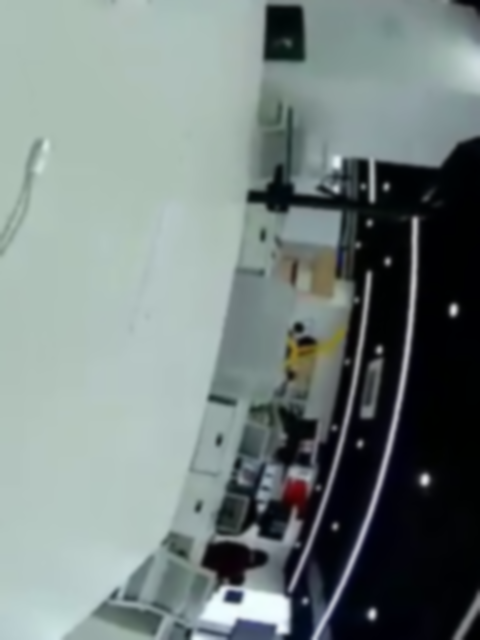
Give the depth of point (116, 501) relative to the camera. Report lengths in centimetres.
52.6
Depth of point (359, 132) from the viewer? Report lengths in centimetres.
313.6
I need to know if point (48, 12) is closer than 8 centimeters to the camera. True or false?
false
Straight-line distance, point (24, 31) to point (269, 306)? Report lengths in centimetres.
140.5
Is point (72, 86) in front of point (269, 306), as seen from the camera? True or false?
true
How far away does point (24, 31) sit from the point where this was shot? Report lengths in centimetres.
17.4
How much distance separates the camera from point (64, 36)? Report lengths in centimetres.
21.2
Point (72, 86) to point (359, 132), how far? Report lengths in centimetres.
337.9
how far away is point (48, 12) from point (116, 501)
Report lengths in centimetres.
56.0
